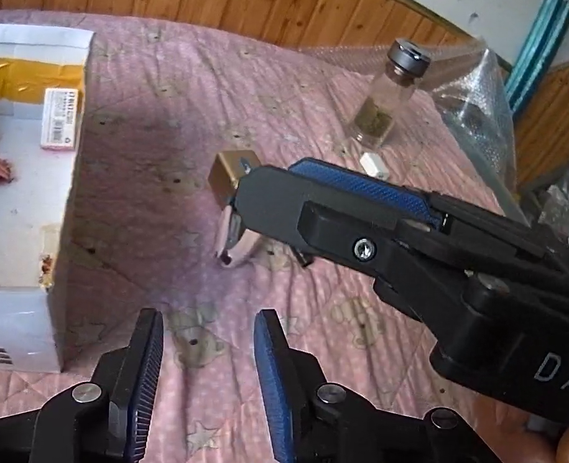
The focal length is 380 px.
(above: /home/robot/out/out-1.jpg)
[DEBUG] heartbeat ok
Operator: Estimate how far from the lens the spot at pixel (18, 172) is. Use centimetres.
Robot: About 31.6 centimetres.
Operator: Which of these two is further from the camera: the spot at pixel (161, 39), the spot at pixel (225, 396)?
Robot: The spot at pixel (161, 39).
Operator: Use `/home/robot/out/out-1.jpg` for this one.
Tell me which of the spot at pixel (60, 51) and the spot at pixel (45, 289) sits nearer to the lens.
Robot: The spot at pixel (45, 289).
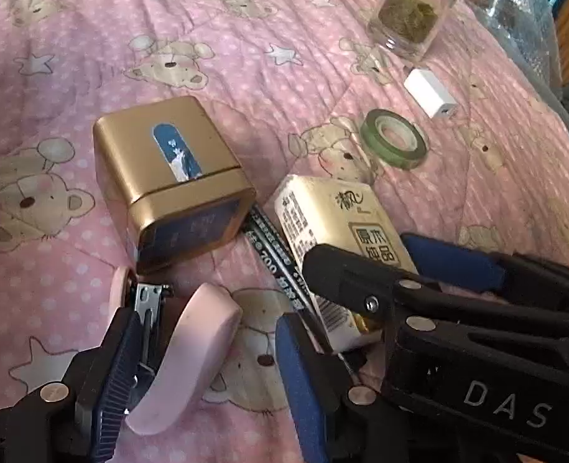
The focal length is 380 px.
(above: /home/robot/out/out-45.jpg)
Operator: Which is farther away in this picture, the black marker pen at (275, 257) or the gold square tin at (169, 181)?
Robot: The black marker pen.
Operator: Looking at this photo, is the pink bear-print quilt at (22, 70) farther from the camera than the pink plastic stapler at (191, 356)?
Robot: Yes.
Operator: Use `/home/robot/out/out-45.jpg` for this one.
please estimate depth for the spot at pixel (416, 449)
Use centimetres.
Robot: About 6.9 centimetres.
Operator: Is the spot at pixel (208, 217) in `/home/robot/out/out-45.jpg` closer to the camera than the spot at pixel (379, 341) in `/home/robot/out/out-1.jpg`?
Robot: Yes.
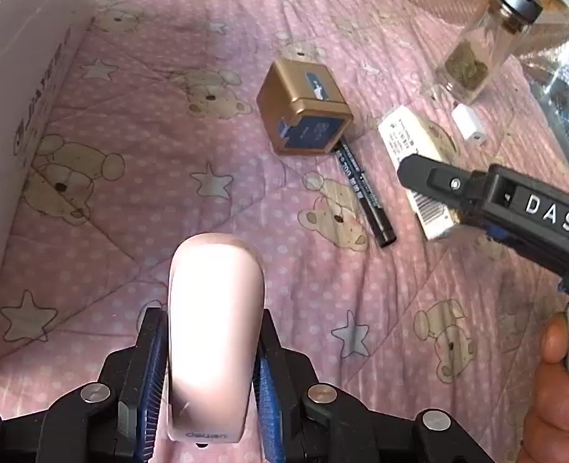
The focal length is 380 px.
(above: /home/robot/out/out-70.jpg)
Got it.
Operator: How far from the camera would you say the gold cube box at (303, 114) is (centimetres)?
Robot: About 23.8 centimetres.
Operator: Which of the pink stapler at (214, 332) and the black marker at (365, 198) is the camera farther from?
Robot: The black marker.
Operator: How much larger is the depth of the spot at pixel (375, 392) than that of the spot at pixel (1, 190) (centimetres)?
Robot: About 7.2 centimetres.
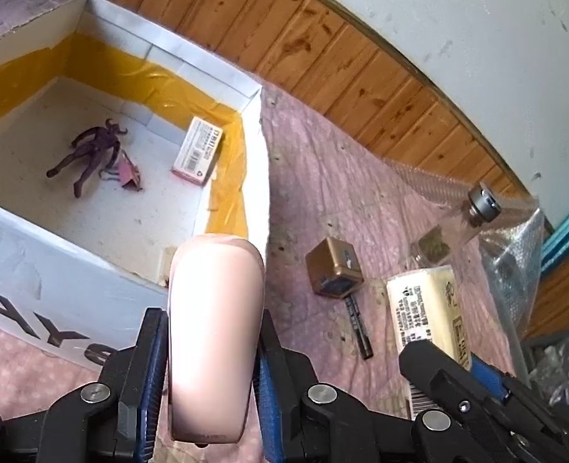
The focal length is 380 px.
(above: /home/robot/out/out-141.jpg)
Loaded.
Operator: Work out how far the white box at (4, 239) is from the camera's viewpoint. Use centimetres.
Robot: About 14.0 centimetres.
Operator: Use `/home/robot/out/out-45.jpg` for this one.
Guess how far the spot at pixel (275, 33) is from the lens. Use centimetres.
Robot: About 28.8 centimetres.
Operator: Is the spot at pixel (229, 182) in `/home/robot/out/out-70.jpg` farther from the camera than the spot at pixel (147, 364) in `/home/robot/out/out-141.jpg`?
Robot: Yes.
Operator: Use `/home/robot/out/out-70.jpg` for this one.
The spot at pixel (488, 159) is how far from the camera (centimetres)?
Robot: About 41.1 centimetres.
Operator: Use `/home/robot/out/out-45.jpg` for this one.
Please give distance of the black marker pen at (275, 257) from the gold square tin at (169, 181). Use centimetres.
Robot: About 6.4 centimetres.
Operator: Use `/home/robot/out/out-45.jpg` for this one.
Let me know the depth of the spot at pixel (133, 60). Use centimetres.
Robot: About 21.6 centimetres.
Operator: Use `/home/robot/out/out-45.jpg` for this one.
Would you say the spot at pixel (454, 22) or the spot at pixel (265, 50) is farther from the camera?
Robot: The spot at pixel (454, 22).
